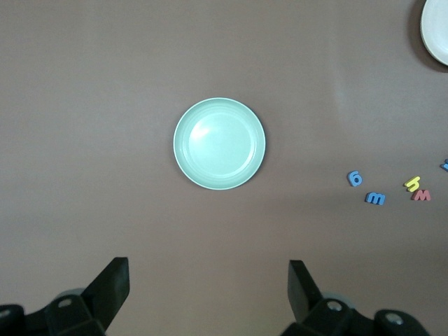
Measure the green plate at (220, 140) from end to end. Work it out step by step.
True span ≈ 19.9 cm
Endpoints: (219, 98), (219, 189)
Span in the image = 189 − 98 = 91 px
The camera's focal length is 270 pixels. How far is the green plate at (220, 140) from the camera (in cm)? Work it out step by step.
Distance = focal length × true span ÷ span in the image = 270 × 19.9 ÷ 91 = 59.0 cm
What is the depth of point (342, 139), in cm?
60.9
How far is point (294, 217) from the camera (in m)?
0.631
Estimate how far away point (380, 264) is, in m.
0.639
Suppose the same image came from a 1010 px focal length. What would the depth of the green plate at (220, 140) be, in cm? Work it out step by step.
Distance = focal length × true span ÷ span in the image = 1010 × 19.9 ÷ 91 = 220.9 cm
